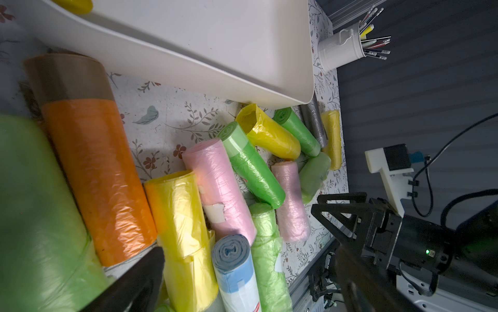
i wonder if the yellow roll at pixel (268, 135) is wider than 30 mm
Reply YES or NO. YES
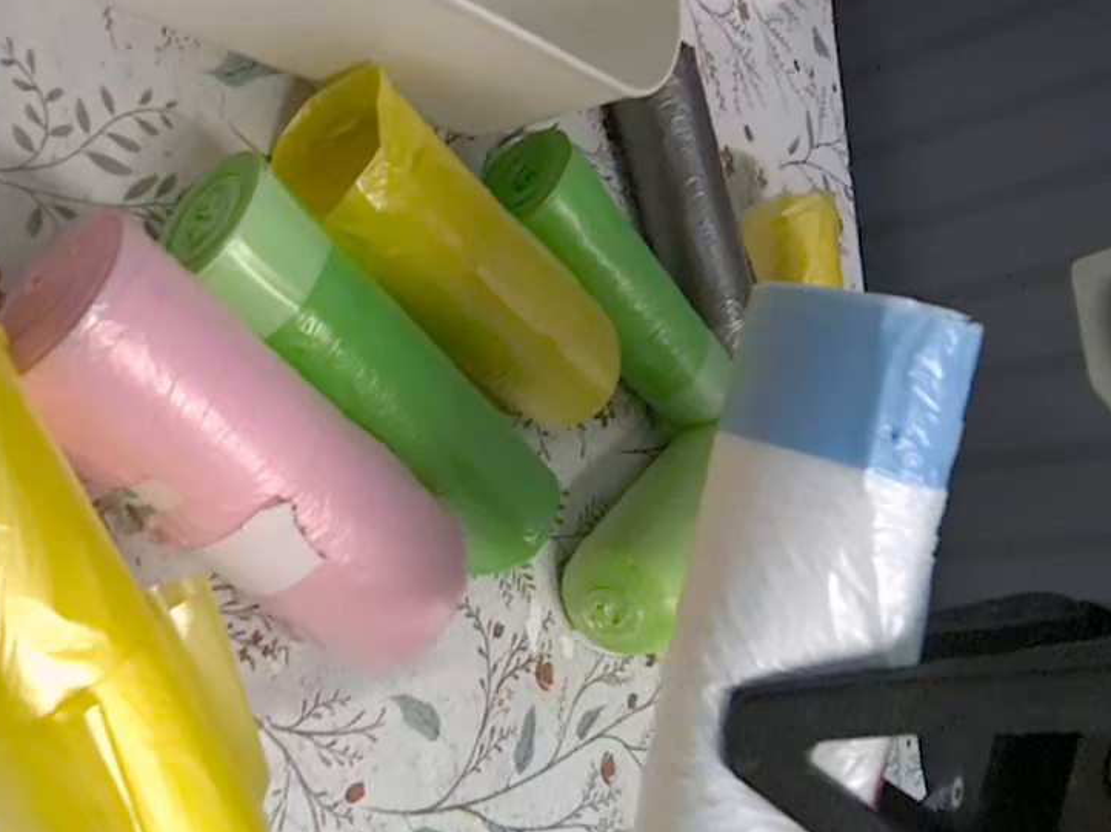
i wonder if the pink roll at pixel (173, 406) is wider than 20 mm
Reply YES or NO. YES
